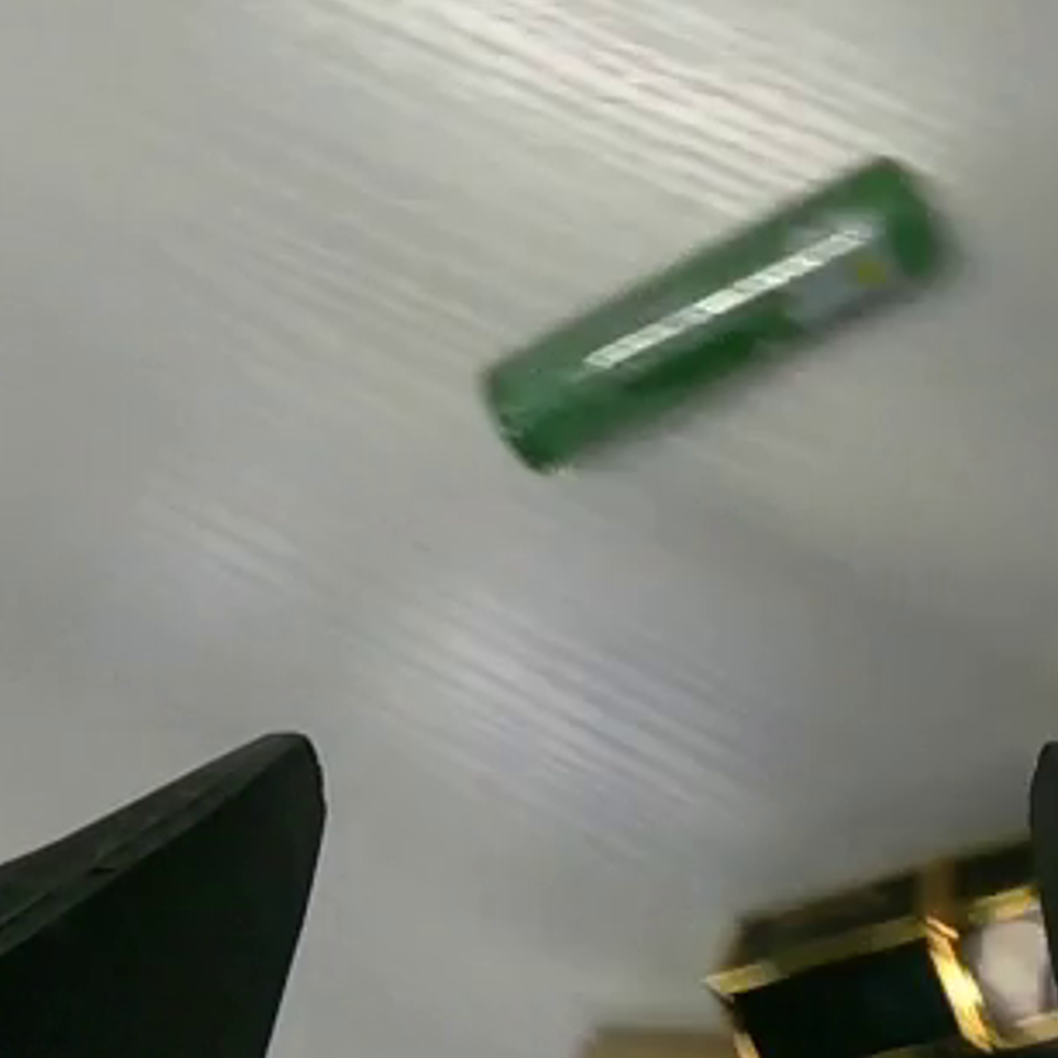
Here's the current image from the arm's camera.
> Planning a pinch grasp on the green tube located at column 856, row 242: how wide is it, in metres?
0.017 metres
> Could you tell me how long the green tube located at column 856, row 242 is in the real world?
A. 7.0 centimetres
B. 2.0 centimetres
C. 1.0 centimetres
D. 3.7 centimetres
A
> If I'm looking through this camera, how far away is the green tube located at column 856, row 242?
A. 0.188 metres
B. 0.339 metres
A
